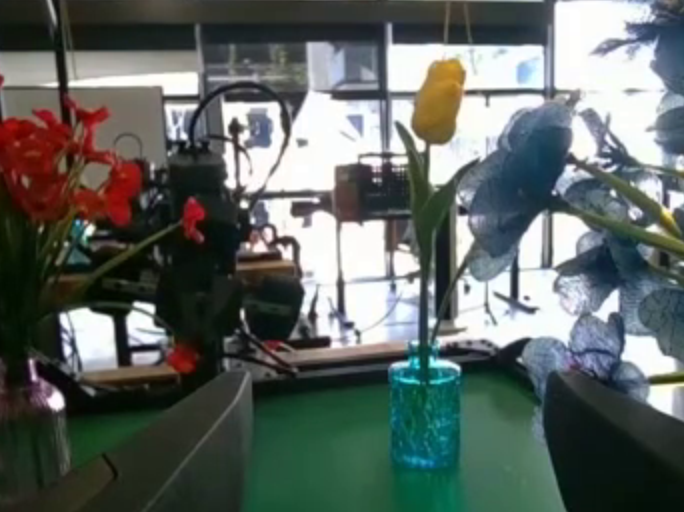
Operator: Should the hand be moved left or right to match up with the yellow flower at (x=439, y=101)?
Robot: Measured against the claw, the yellow flower at (x=439, y=101) lies right.
